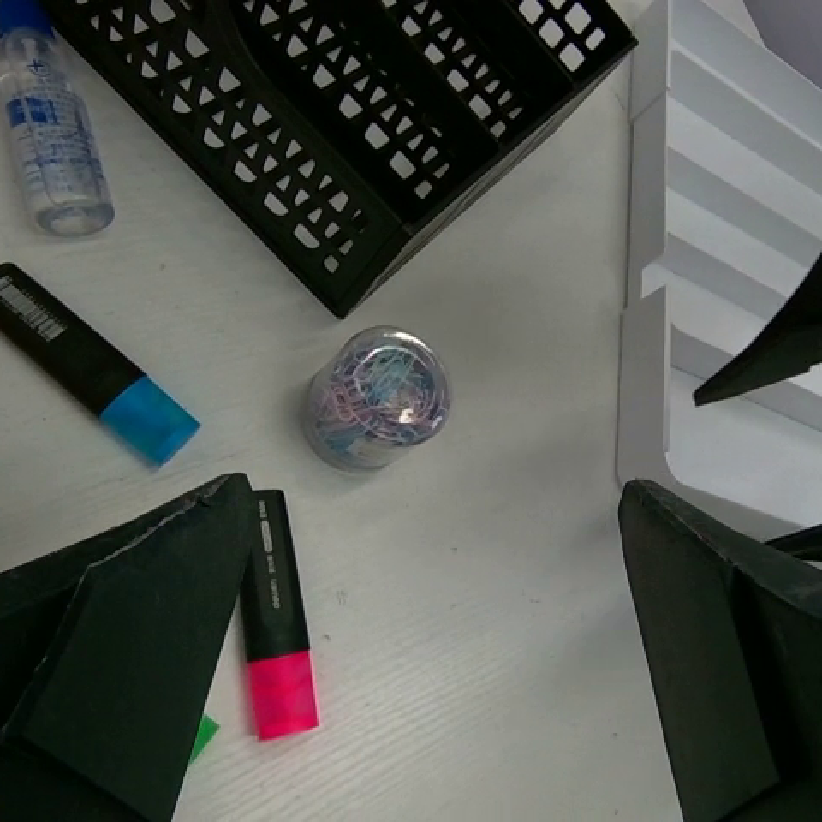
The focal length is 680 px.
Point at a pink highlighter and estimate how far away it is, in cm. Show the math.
Position in the image: (278, 625)
Opposite edges: (256, 493), (287, 735)
Size in the image = √((287 - 256)² + (735 - 493)²) = 244 px
Actual size ≈ 10.3 cm
Depth = focal length · actual size / size in the image = 680 · 10.3 / 244 = 28.7 cm
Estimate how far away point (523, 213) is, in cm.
45.4
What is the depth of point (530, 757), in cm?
34.1
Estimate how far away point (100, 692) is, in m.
0.089
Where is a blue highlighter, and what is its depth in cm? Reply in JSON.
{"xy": [86, 363], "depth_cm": 27.9}
